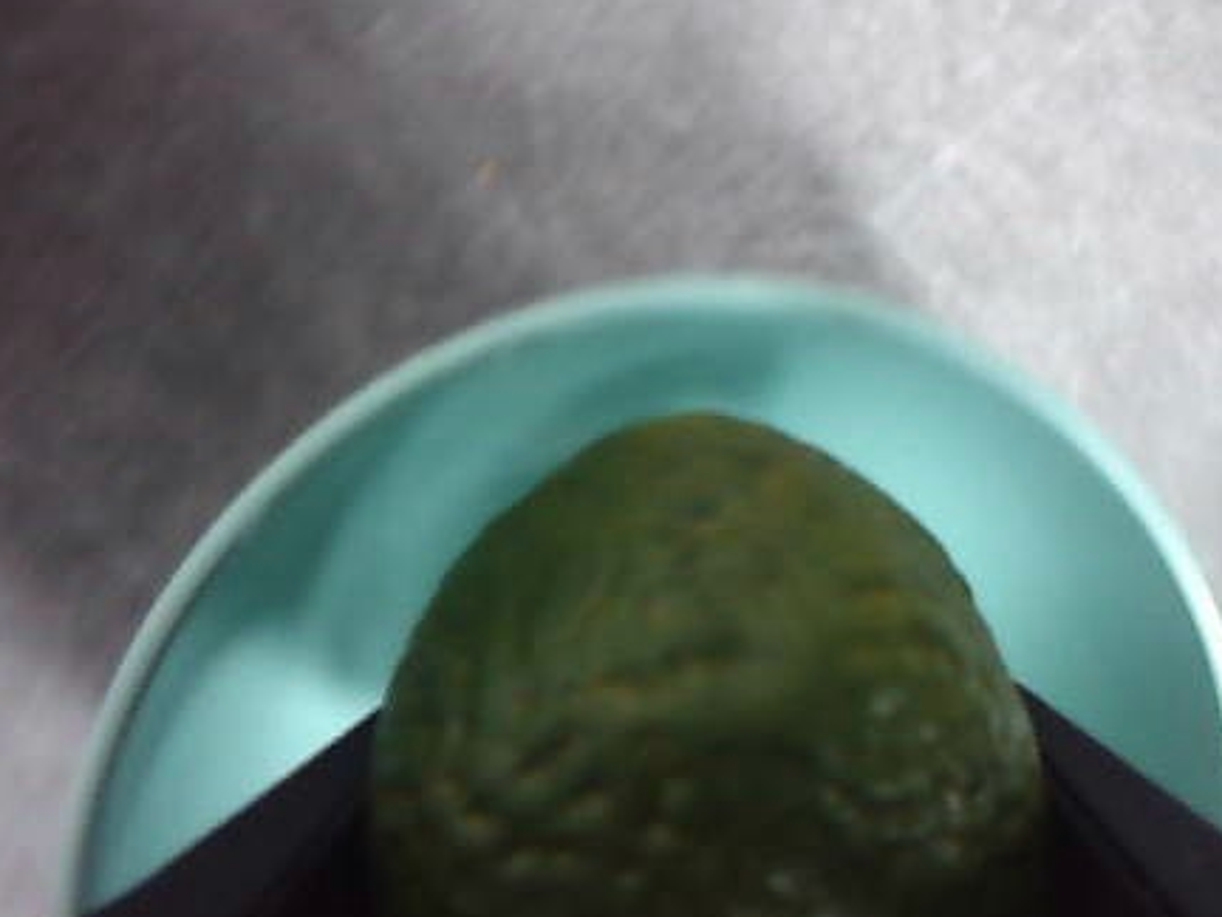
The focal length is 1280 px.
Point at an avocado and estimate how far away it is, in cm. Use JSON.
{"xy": [708, 825], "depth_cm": 8.0}
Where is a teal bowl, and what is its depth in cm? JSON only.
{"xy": [270, 643], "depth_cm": 15.8}
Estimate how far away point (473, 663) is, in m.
0.09
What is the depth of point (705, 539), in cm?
9.0
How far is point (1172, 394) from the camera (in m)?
0.20
